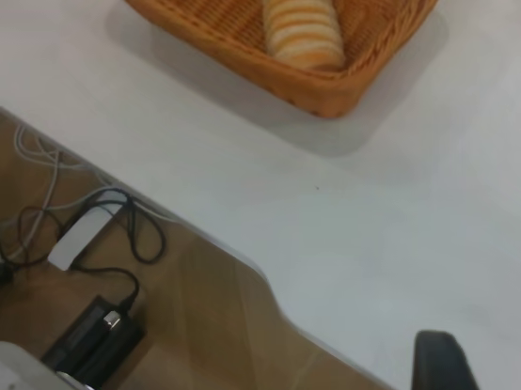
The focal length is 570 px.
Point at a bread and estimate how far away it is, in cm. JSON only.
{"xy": [298, 27], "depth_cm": 47.0}
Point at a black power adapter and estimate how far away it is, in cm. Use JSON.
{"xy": [91, 332], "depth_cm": 125.9}
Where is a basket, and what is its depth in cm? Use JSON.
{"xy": [323, 80], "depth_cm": 41.1}
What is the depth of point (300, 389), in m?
1.25
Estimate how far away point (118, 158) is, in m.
0.50
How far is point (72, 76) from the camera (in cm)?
53.5
